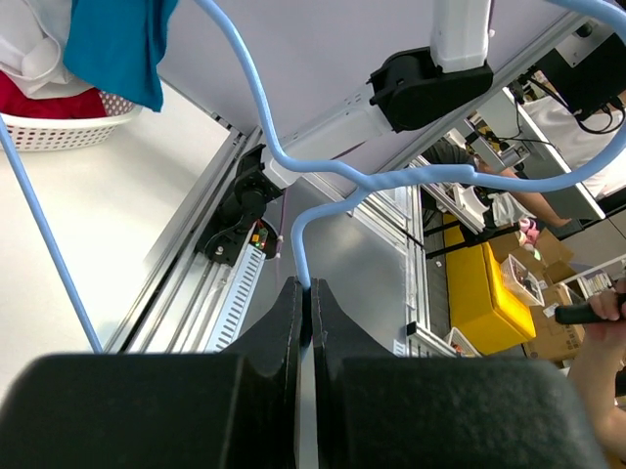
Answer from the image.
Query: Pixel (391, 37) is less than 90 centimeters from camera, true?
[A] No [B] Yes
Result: [B] Yes
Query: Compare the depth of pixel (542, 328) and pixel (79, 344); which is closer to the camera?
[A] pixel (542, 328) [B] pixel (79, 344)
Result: [B] pixel (79, 344)
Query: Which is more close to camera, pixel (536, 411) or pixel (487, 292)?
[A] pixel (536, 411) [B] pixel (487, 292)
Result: [A] pixel (536, 411)
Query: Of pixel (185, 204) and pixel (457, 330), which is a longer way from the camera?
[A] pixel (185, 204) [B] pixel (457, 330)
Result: [B] pixel (457, 330)
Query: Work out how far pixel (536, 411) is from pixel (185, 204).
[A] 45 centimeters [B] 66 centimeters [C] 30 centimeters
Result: [B] 66 centimeters
